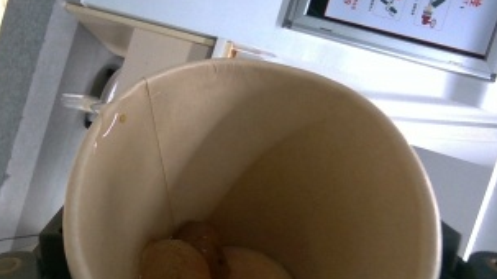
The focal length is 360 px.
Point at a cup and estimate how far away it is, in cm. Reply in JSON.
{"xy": [238, 143], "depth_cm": 11.4}
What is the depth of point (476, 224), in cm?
204.5
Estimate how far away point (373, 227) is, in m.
0.086
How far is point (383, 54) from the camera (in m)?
1.342
